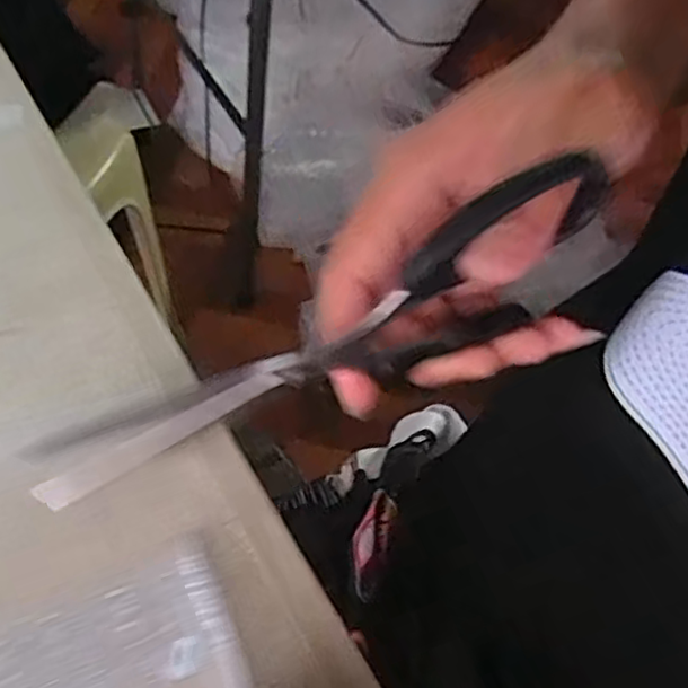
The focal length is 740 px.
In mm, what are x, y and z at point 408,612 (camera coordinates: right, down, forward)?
(34, 151, 403)

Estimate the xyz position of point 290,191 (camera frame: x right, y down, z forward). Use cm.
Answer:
(-8.3, -19.2, 103.0)

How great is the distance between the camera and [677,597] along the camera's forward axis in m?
0.38

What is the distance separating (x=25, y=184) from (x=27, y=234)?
3.1cm

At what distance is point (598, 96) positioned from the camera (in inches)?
9.39

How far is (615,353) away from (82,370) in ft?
0.67

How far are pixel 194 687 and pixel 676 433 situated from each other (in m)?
0.19

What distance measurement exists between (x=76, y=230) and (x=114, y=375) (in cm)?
8.9

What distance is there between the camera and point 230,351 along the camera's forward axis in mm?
1210

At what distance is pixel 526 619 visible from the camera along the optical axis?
0.39 metres

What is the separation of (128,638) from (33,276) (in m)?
0.18

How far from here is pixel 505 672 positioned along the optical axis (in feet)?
1.24

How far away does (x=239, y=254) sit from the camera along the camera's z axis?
132.9 cm

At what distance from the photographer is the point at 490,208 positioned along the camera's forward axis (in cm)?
21.9

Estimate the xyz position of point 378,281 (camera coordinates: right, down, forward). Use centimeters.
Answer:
(0.8, -1.8, 25.8)

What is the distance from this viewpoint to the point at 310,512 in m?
0.47

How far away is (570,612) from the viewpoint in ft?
1.27
